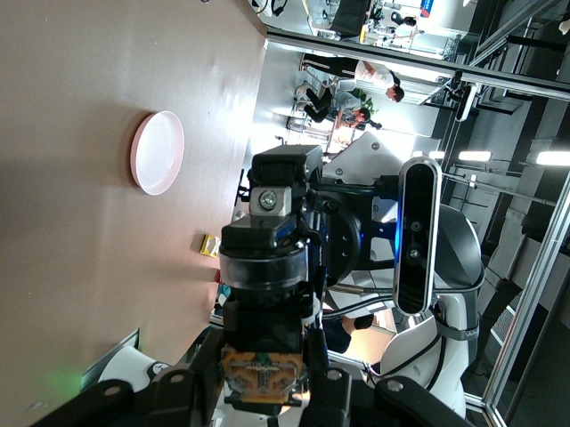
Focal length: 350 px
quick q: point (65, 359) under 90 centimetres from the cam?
Yes
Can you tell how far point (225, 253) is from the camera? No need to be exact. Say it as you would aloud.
Fifteen centimetres
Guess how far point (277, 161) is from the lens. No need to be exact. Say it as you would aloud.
Seventeen centimetres
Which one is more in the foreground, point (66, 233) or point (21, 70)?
Point (21, 70)
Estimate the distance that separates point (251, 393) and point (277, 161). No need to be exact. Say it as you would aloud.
Eleven centimetres
